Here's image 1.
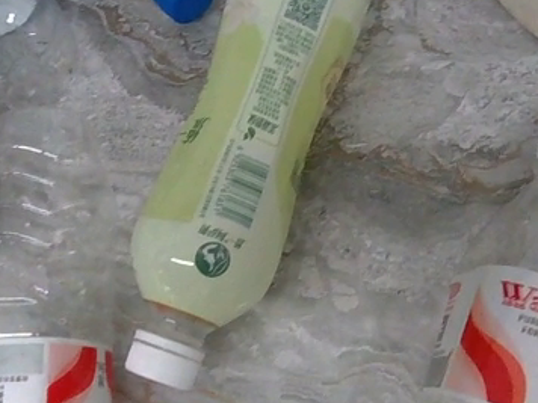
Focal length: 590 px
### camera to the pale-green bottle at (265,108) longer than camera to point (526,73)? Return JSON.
{"result": false}

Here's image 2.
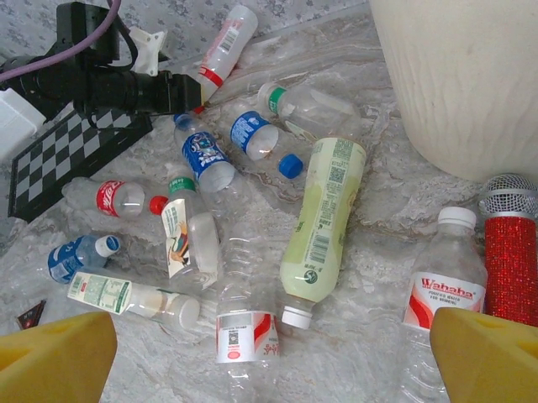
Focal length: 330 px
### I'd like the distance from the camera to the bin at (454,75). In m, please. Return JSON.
{"result_m": 0.224}

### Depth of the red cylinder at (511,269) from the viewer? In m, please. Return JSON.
{"result_m": 0.276}

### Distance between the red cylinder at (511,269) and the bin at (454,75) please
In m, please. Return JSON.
{"result_m": 0.172}

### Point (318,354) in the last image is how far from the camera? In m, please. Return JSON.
{"result_m": 0.355}

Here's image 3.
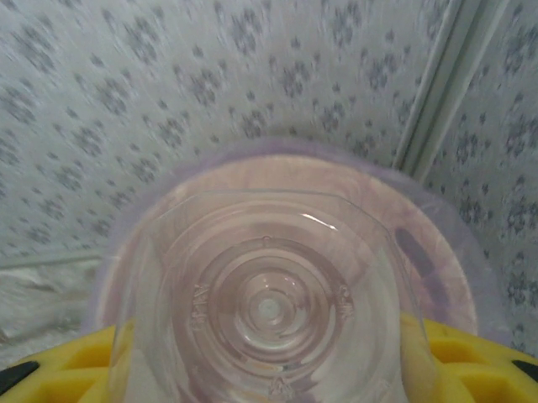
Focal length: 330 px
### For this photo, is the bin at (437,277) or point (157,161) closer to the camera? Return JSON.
{"result": "bin at (437,277)"}

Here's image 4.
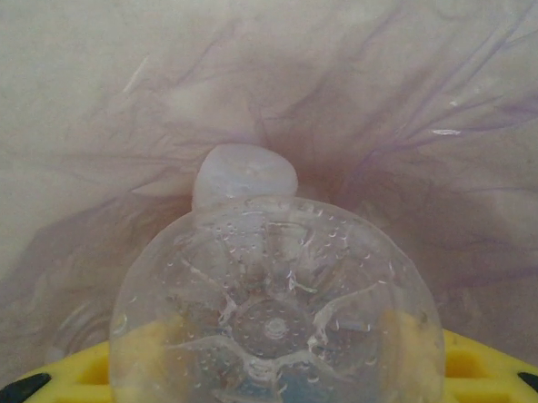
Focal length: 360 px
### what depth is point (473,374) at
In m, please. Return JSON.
{"result_m": 0.063}

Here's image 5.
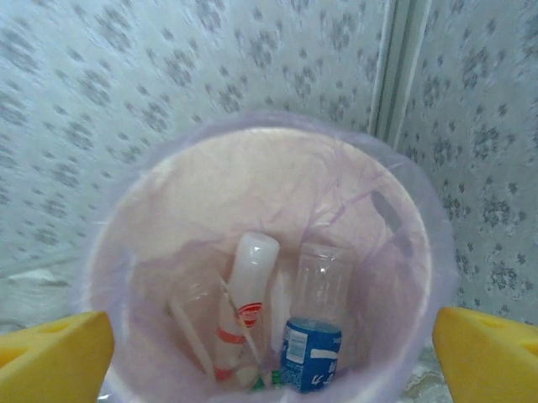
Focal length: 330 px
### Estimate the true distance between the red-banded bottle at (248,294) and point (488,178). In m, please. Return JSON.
{"result_m": 0.330}

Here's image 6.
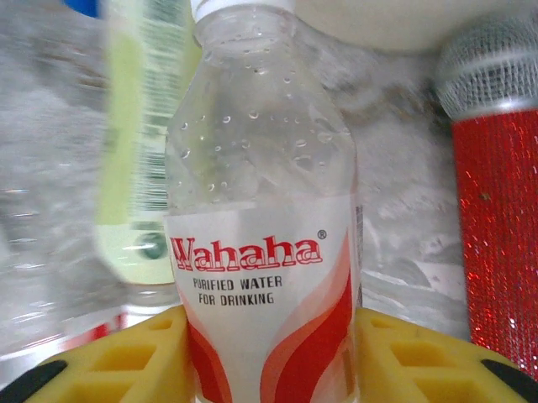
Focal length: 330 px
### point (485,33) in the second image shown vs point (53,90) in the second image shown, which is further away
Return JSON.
{"result": "point (53,90) in the second image shown"}

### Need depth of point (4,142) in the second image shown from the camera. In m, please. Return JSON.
{"result_m": 0.358}

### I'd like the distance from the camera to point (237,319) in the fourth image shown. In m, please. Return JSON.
{"result_m": 0.074}

